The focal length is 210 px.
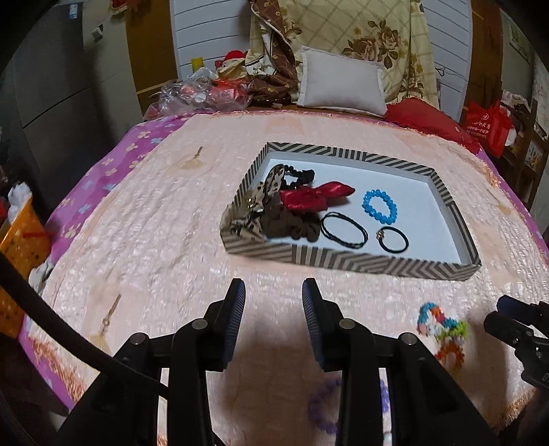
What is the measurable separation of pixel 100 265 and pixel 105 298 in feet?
0.209

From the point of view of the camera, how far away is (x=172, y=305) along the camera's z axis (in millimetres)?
198

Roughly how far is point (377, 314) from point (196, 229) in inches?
9.63

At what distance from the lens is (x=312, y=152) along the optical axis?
1.170ft

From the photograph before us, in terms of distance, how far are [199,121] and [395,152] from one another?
565 mm

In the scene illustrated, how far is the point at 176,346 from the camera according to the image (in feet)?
0.197

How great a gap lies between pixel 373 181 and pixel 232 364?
13.39 inches

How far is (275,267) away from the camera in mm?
229

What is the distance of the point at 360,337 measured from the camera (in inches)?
2.62

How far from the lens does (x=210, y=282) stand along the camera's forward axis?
0.219m

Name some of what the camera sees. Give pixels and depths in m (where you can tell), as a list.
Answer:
- striped shallow tray (347, 260): 0.204 m
- orange basket (20, 246)
- red bow (315, 197): 0.251 m
- blue bead bracelet (378, 204)
- red cushion (429, 118): 0.543 m
- purple bracelet (324, 408)

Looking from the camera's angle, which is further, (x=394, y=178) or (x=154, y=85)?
(x=154, y=85)

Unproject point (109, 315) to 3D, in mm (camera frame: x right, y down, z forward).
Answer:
(-200, 103, 182)

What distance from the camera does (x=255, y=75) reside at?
73.9cm

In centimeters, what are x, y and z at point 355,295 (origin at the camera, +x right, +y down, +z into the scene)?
(8.4, 6.8, 20.2)

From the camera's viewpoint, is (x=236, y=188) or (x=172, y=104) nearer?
(x=236, y=188)

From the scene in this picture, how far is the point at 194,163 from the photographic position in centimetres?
39.7
